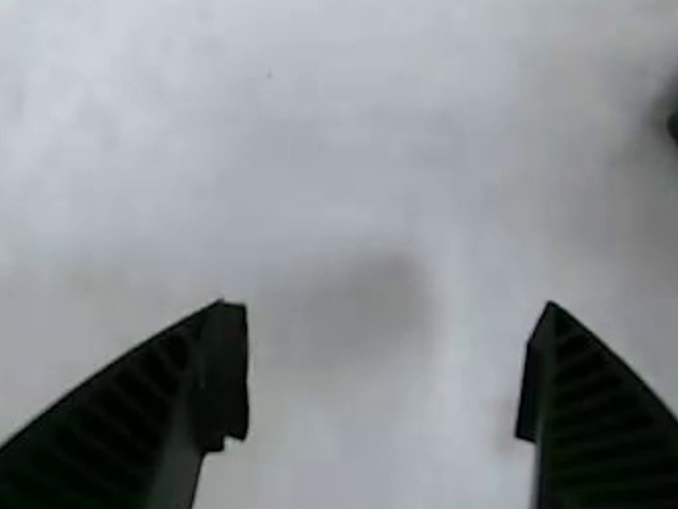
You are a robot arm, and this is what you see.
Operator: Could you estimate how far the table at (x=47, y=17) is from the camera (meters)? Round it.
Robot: roughly 0.16 m
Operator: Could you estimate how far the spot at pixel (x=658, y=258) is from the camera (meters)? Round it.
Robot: roughly 0.15 m
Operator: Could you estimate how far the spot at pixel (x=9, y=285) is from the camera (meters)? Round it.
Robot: roughly 0.15 m
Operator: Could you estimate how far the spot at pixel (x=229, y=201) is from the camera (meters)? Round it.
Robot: roughly 0.15 m
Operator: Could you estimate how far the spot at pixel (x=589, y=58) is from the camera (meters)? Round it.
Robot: roughly 0.16 m
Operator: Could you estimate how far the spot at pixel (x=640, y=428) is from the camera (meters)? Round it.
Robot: roughly 0.11 m
